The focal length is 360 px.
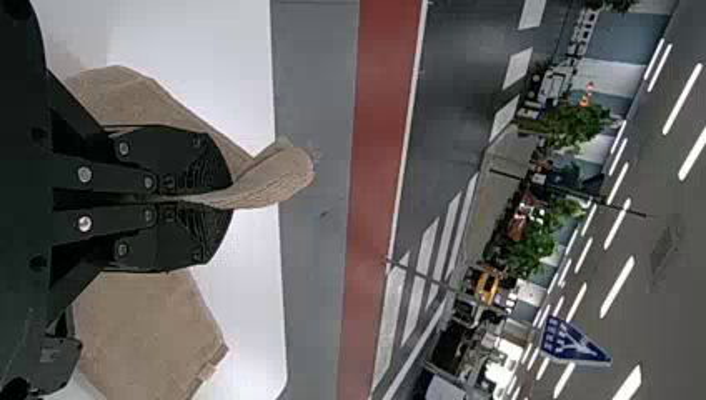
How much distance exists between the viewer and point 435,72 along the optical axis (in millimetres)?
3332

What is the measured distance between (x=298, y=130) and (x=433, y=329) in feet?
21.829

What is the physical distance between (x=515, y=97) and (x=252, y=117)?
7586 mm

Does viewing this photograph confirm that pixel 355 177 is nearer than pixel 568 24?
Yes

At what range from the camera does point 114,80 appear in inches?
13.72

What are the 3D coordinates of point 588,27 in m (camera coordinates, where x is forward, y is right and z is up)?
(11.027, 7.273, 5.284)

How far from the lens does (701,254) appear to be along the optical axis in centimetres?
360.2

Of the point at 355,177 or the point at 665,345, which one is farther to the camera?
the point at 665,345

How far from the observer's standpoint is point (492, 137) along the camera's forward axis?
20.854 ft

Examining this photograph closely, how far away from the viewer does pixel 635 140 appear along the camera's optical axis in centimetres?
879.2

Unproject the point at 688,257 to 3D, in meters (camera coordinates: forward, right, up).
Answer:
(3.849, 3.613, -0.636)

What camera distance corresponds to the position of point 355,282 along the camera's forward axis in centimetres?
342.2

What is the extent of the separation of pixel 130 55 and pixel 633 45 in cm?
1424.6

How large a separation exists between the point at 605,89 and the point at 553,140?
5505 millimetres

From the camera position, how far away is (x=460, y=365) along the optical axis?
339.80 inches

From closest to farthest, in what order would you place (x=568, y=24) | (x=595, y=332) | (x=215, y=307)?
(x=215, y=307)
(x=595, y=332)
(x=568, y=24)

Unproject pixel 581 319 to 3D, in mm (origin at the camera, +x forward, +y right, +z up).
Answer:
(7515, 4810, -2539)

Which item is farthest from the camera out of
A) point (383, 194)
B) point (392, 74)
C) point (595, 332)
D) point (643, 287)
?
point (595, 332)

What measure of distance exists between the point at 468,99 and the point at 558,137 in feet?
14.457

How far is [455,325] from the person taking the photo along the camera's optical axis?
8.903m

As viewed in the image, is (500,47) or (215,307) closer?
(215,307)

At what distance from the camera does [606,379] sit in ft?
15.700

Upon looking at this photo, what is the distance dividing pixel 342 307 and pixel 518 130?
20.945 feet
